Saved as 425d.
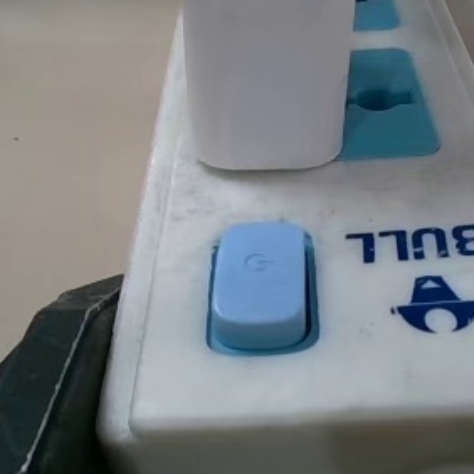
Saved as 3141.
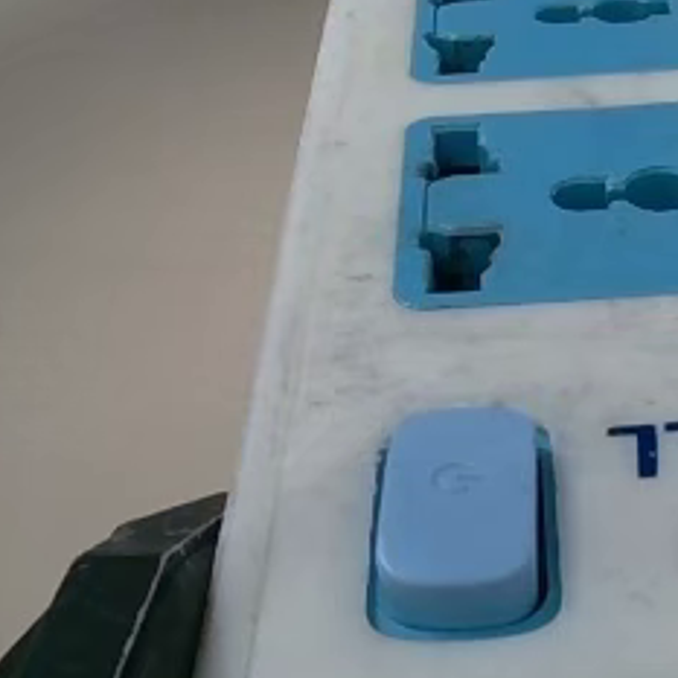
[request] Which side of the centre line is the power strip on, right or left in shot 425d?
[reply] Right
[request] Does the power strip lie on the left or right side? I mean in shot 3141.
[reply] Right
